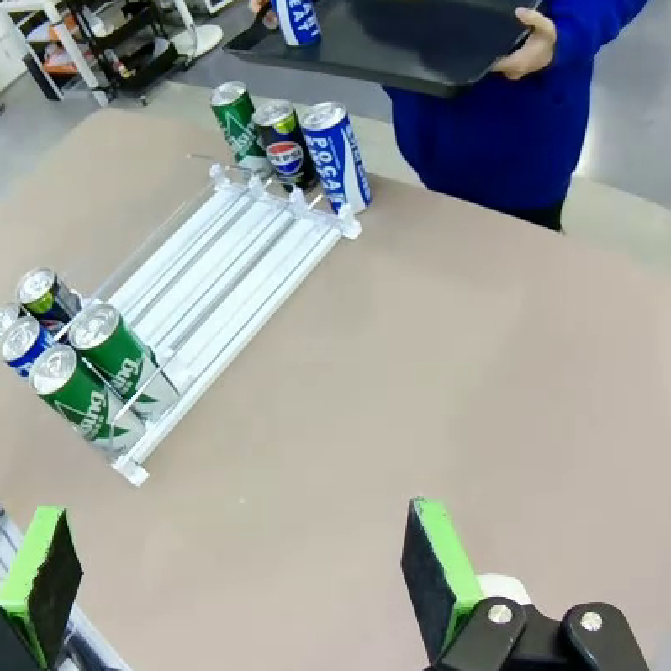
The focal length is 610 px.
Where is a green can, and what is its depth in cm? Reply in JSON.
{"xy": [59, 375], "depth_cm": 51.3}
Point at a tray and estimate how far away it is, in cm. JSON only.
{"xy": [429, 37], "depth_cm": 61.7}
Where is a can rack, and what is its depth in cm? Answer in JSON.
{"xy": [221, 266], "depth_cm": 72.7}
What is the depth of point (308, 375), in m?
0.597
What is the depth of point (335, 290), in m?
0.650
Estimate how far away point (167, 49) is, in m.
3.053
